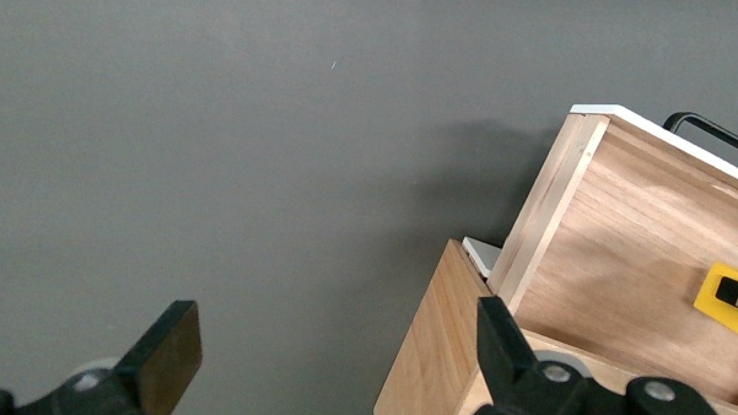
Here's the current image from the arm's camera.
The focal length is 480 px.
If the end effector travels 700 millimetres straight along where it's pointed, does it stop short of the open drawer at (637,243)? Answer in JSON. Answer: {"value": false}
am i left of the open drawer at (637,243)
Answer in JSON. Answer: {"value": true}
